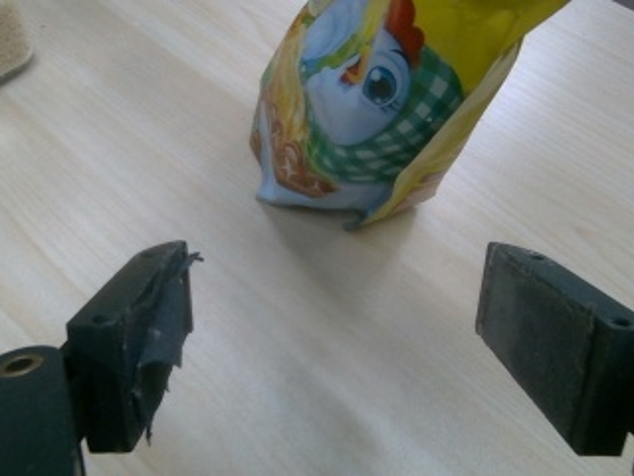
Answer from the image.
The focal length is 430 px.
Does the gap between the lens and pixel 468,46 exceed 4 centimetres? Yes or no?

Yes.

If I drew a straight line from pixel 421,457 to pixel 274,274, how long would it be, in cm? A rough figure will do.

Roughly 8 centimetres.

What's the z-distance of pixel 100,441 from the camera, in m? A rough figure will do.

Depth: 0.06 metres.

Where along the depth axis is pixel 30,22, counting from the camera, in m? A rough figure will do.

Approximately 0.22 metres.

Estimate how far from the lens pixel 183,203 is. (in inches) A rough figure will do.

The depth is 7 inches.

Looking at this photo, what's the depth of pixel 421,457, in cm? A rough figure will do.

Pixel 421,457 sits about 14 centimetres away.

